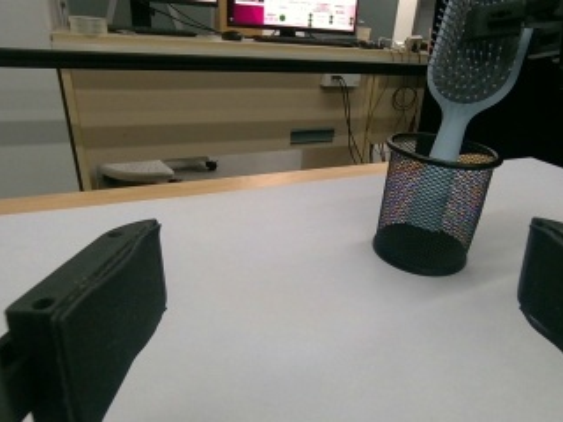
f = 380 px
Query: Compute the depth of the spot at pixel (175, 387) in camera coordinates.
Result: About 20.3 cm.
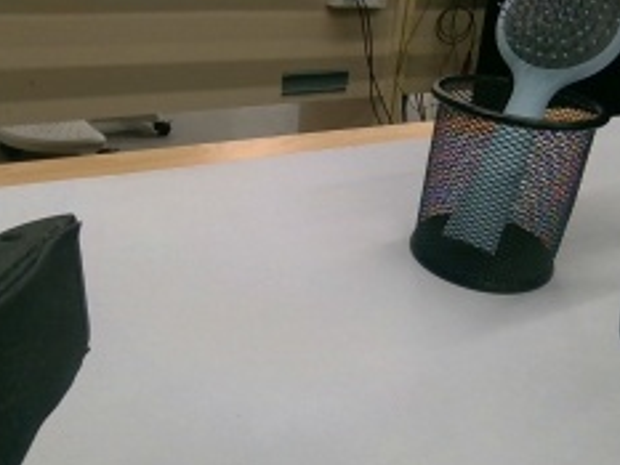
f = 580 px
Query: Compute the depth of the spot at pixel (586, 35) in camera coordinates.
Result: About 30.7 cm.
